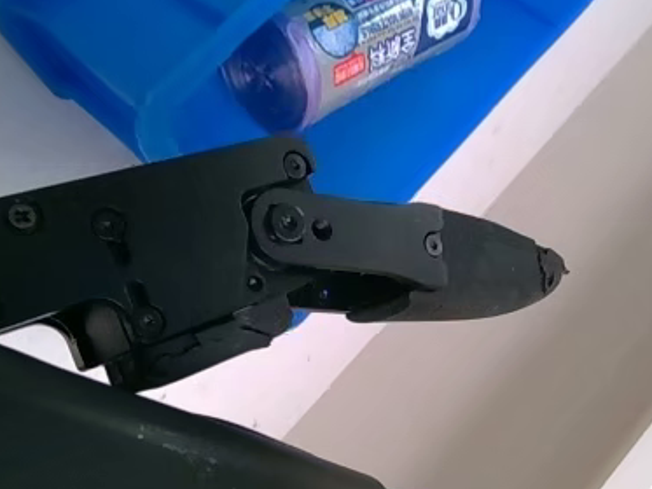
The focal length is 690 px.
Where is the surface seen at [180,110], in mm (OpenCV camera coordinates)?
(-58, -53, 284)

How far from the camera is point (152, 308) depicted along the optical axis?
0.080 m

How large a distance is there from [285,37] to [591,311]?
530mm

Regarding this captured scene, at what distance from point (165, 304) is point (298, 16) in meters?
0.192

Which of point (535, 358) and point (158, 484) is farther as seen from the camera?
point (535, 358)

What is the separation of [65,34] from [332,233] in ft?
0.428

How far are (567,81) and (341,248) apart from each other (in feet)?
1.898

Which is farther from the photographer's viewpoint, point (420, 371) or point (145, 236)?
point (420, 371)

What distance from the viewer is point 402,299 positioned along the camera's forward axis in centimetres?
10.5

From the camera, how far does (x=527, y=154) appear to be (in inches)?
25.87

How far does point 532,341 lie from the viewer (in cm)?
67.5

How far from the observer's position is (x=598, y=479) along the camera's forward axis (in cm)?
63.6

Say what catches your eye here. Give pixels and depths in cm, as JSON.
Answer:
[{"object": "tray", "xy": [70, 37], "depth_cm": 18.8}, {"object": "roll", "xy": [355, 25], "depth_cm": 26.3}]

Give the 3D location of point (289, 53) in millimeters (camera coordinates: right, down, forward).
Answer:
(-13, -68, 252)

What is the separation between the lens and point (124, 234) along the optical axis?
0.079 metres

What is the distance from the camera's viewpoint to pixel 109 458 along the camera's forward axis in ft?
0.196

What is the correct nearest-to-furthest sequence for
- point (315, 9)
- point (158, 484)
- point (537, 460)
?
point (158, 484) → point (315, 9) → point (537, 460)

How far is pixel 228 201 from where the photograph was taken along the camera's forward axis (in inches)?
3.41
